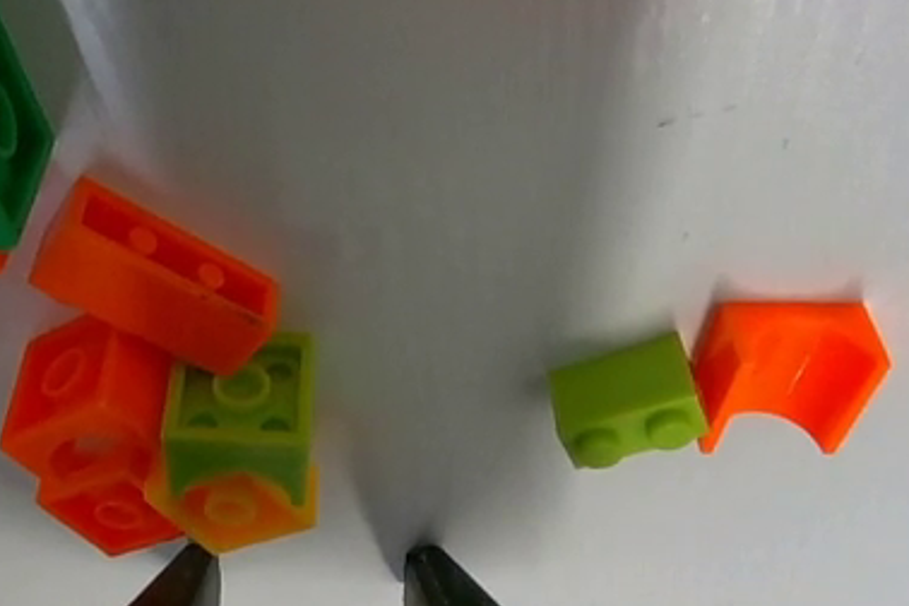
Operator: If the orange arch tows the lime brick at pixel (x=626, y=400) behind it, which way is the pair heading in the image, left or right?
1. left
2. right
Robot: 2
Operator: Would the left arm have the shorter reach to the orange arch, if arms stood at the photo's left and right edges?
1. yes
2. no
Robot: 2
